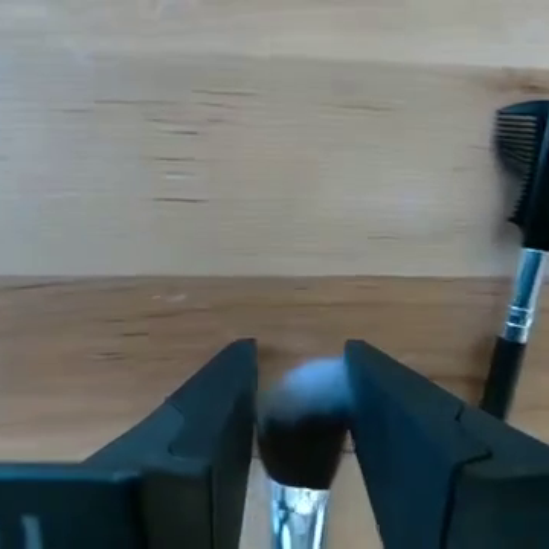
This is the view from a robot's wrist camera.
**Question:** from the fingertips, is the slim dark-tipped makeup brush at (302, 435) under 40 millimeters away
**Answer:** Yep.

